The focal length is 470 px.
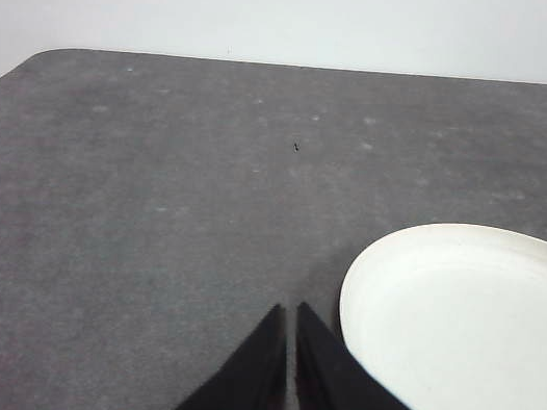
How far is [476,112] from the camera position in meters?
0.607

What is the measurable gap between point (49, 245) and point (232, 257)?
12.2cm

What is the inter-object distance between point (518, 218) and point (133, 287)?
315mm

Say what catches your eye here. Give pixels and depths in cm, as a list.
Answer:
- white plate (480,339): 27.8 cm

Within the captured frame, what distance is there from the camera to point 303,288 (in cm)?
30.6

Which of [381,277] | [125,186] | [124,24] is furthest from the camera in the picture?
[124,24]

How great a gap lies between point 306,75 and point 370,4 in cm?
13.4

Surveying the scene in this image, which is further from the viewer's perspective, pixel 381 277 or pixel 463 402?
pixel 381 277

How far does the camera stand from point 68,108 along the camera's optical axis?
51.6 centimetres

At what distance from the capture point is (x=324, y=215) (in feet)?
1.241

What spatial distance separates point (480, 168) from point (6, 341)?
428 mm

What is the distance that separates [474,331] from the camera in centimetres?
28.3

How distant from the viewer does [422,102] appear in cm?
62.6

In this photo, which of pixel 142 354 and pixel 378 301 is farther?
pixel 378 301

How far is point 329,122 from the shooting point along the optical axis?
0.544 m

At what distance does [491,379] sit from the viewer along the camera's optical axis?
25.4cm

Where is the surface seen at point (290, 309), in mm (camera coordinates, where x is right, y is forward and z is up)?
(11, 289, -64)

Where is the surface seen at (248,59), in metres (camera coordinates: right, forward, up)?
(-0.038, 0.706, 0.216)
